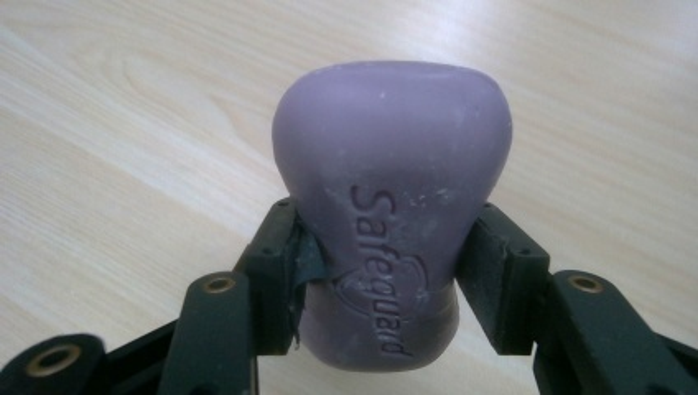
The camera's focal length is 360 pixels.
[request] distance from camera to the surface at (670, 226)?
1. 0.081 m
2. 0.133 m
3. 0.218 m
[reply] 3
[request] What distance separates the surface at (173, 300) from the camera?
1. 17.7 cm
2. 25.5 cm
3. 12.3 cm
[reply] 1
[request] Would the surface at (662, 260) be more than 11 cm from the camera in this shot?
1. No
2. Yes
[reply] 2
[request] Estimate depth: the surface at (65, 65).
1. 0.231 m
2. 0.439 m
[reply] 1
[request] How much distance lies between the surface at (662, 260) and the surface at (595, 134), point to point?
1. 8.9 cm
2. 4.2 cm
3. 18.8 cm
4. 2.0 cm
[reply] 1
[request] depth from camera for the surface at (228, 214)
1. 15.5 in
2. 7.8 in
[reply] 2
